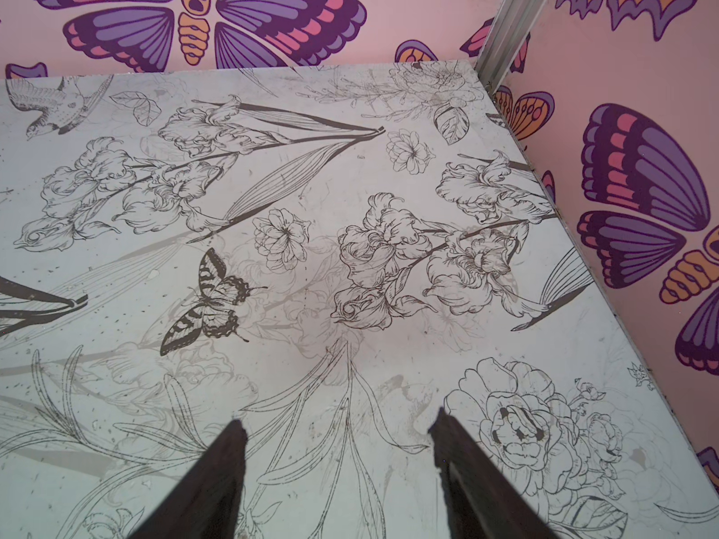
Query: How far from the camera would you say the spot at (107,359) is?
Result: 221 mm
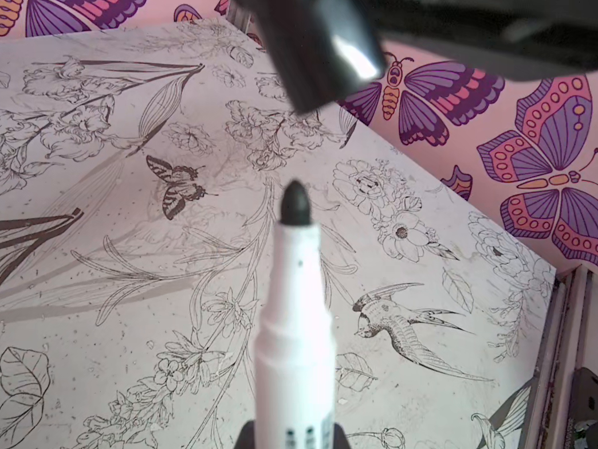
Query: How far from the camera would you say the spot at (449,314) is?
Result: 437 mm
